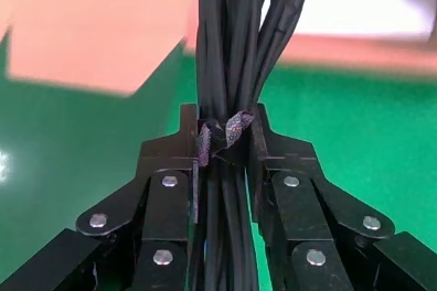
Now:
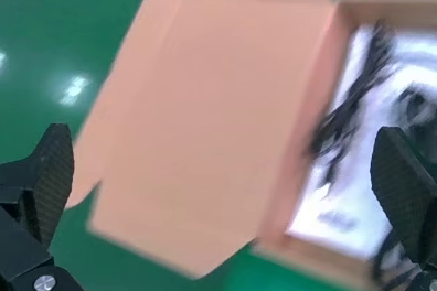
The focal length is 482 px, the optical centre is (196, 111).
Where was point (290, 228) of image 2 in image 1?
hidden
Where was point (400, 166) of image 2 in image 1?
on the gripper
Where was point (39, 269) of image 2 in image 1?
on the gripper
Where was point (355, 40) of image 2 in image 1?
out of view
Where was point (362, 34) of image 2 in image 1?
out of view
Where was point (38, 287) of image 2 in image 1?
on the gripper
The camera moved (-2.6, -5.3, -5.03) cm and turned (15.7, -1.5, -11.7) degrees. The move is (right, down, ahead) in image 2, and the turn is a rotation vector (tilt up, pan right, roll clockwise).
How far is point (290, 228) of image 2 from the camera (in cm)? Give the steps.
In image 1: hidden, so can't triangulate
Depth by eye ≈ 39.2 cm
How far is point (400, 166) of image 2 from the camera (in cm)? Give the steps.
In image 1: it moves with the camera, so can't triangulate
Depth by eye ≈ 14.0 cm
